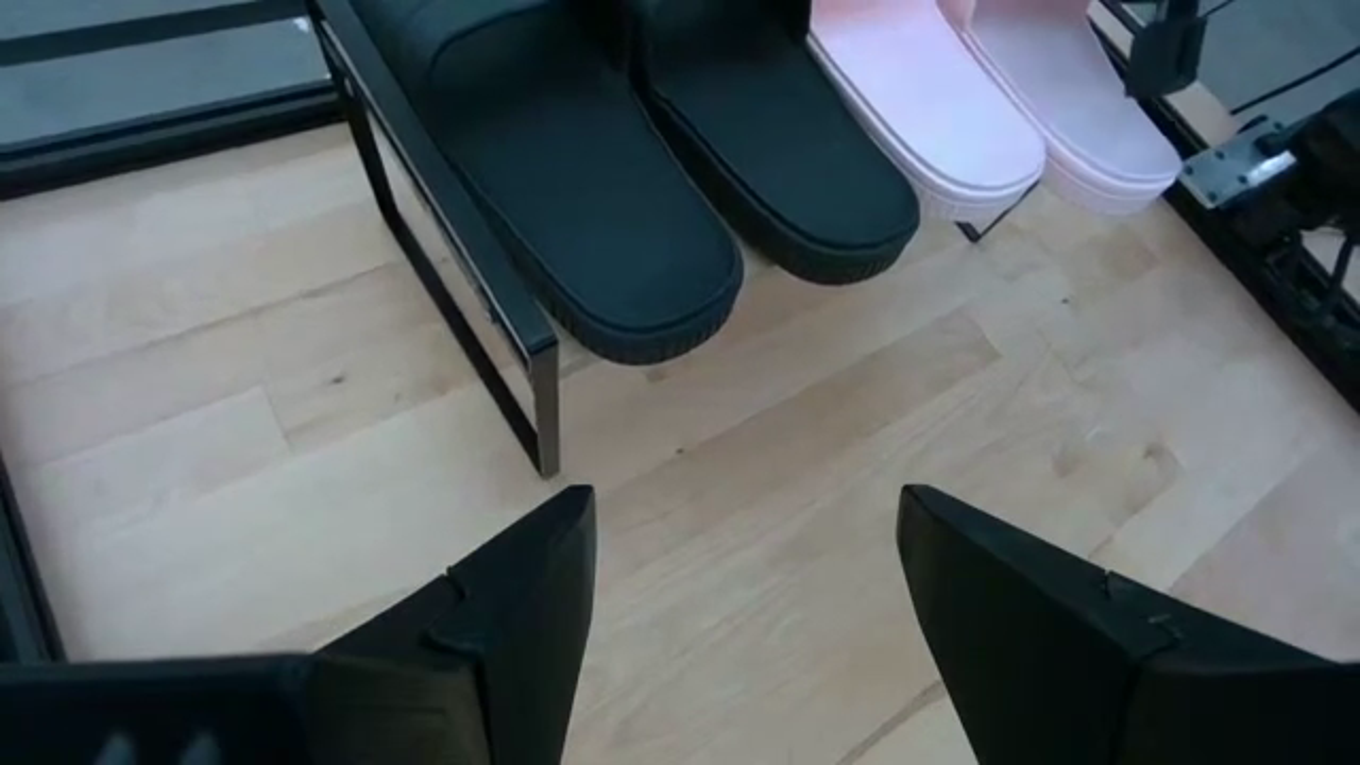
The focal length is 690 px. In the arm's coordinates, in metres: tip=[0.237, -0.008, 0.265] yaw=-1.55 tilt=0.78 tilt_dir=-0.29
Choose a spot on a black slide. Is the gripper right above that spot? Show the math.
Black slide: at (610, 232)
Where the gripper would land: (554, 619)
Error right in the image ≈ -0.006 m, after correcting for the viewing angle (in raw pixels, the point is right of the landing spot)
Error up in the image ≈ 0.125 m
Image right, in the arm's axes = (cos(yaw), sin(yaw)) = (cos(-1.55), sin(-1.55)) = (0.021, -1.000)
Image up, in the arm's axes = (-sin(yaw), cos(yaw)) = (1.000, 0.021)
Move = error right × image right + error up × image up = -0.006 × (0.021, -1.000) + 0.125 × (1.000, 0.021) = (0.125, 0.009) m
New position = tip + move = (0.237, -0.008) + (0.125, 0.009) = (0.362, 0.001) m
Distance to move = √(0.125² + 0.009²) = 0.125 m
Lined up (within 0.02 m)? 0.125 ≥ 0.02, so no
